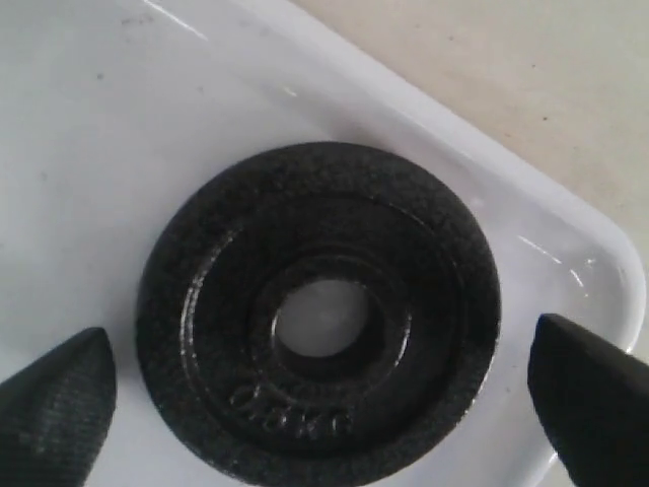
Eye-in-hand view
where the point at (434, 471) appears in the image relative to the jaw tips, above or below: below
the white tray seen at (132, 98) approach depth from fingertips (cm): 2.1
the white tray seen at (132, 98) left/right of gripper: left
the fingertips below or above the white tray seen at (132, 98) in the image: below
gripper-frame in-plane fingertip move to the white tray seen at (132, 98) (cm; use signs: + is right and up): [-4.6, 5.9]
